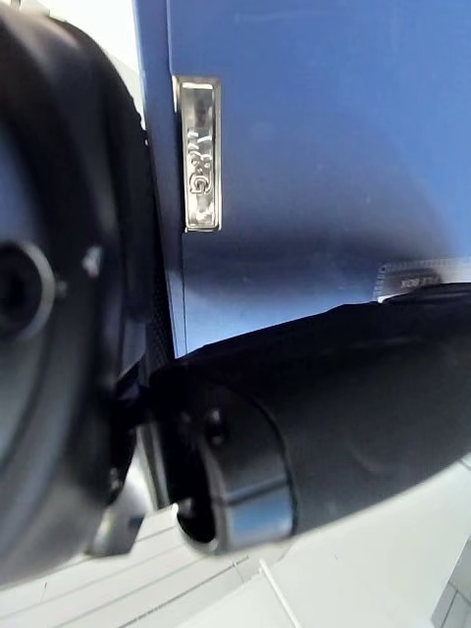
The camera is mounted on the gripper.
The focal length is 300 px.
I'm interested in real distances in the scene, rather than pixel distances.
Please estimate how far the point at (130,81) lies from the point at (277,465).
0.083 m.
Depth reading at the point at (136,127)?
0.065 m.
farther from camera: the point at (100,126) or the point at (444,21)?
The point at (444,21).
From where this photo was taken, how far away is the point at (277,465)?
0.051 m.
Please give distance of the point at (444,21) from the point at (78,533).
0.148 m.
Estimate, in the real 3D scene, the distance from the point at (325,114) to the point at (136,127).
0.052 m.
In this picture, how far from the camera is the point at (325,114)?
0.083 m.
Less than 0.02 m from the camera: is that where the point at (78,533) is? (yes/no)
No.
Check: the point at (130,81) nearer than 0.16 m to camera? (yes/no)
Yes.
